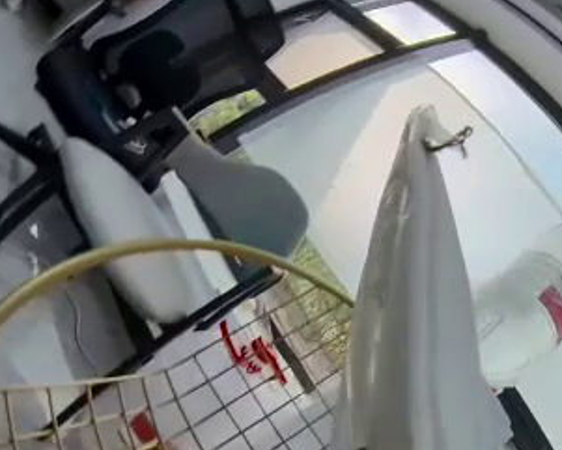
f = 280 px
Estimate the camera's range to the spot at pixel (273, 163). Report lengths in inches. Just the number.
61.8
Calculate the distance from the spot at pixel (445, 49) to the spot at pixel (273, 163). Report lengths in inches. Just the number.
54.9
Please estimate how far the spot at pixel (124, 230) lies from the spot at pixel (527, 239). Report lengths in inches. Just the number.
60.4
